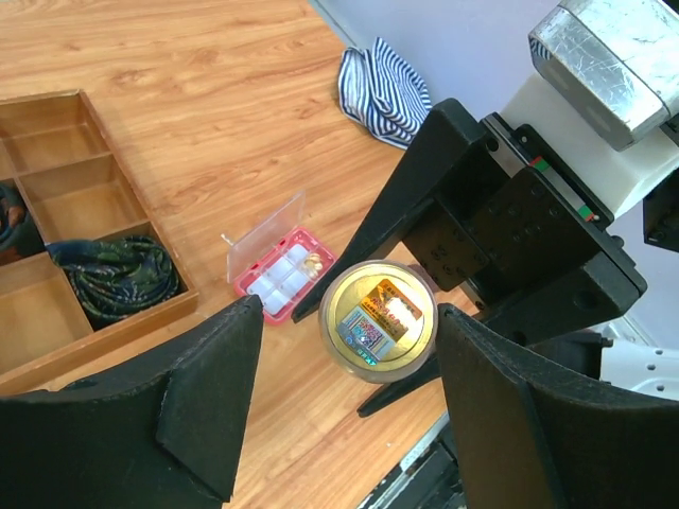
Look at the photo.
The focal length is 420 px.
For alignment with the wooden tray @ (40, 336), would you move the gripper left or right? left
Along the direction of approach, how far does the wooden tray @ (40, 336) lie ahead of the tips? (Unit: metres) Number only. 0.087
